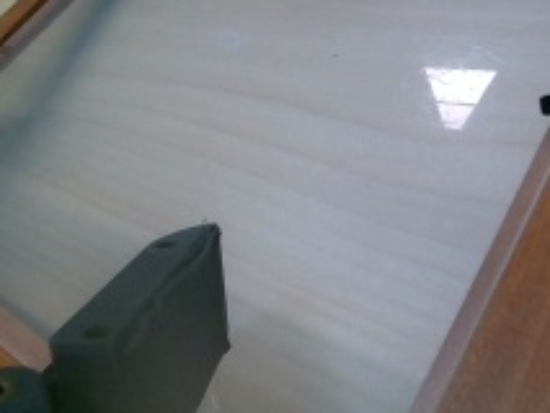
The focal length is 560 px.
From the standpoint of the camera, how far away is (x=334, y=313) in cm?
14.1

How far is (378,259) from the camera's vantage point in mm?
140

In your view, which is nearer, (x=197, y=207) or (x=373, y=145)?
(x=373, y=145)

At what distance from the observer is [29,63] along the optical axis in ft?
0.944

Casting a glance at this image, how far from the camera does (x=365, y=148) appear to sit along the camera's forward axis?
0.516 ft

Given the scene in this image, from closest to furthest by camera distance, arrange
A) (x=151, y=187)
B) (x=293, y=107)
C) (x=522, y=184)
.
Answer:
(x=522, y=184), (x=293, y=107), (x=151, y=187)

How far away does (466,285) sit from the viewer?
0.121 m

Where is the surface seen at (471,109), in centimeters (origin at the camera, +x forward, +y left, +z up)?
(14.3, -5.2, 2.6)

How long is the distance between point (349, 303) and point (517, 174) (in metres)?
0.052

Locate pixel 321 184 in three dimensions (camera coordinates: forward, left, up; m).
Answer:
(0.161, -0.014, 0.006)

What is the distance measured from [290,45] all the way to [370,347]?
0.110 meters

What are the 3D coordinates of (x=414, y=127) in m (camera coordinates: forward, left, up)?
(0.151, -0.038, 0.022)

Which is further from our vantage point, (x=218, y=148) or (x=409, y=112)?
(x=218, y=148)

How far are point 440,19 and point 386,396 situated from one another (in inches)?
4.28

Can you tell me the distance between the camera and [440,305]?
125mm

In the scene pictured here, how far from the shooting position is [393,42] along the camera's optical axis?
0.169m

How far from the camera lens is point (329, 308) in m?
0.142

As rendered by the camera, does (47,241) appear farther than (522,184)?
Yes

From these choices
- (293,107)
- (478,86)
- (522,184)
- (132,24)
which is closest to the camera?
(522,184)

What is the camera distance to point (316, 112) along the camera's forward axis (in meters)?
0.174

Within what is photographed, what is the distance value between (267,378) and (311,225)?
4.2 centimetres

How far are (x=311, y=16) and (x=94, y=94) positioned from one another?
0.333 ft

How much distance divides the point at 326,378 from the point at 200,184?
8.1cm
